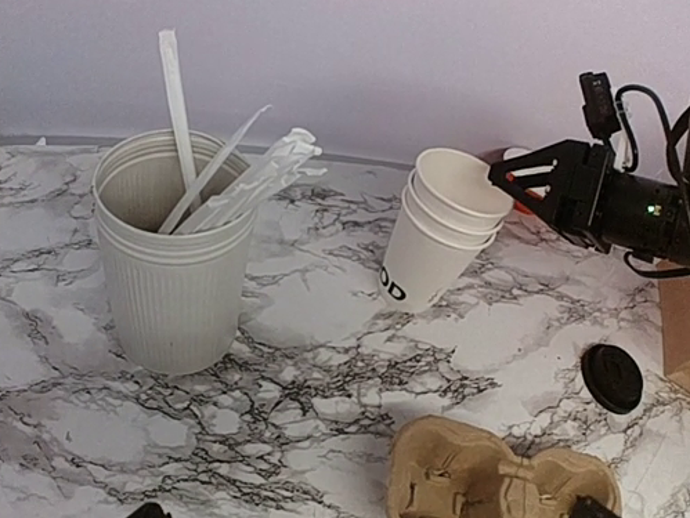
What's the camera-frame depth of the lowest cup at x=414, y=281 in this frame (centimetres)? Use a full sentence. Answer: From the viewpoint of this photo, the lowest cup at x=414, y=281 is 41.4 cm away.
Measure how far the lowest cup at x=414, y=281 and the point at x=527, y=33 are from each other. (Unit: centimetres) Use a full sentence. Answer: In the real scene, the lowest cup at x=414, y=281 and the point at x=527, y=33 are separated by 36.9 cm, point to point.
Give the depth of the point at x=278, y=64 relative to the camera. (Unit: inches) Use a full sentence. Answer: The point at x=278, y=64 sits 20.3 in from the camera.
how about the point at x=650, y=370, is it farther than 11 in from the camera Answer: Yes
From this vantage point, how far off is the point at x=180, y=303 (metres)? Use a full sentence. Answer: The z-distance from the camera to the point at x=180, y=303 is 0.282 m.
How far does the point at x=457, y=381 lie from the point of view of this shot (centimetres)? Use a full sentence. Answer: The camera sees the point at x=457, y=381 at a depth of 41.0 cm.
